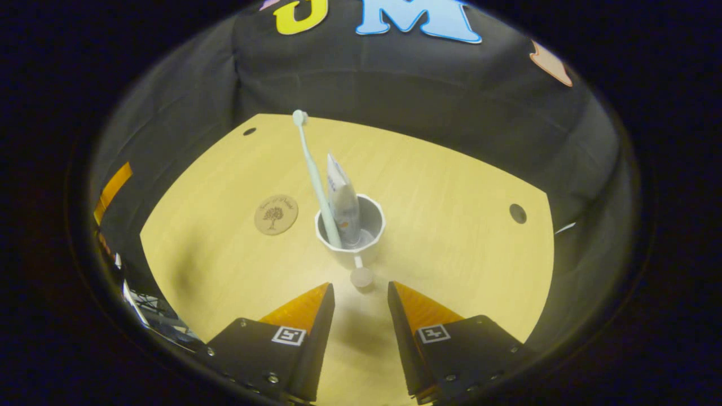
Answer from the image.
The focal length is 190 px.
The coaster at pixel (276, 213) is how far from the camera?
Close to 32.1 cm.

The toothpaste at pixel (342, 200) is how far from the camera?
Close to 17.2 cm.

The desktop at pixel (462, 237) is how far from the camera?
Close to 28.4 cm.

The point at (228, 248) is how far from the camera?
Close to 27.4 cm.

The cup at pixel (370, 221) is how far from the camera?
Close to 24.5 cm.

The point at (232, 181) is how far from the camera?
Close to 39.0 cm.

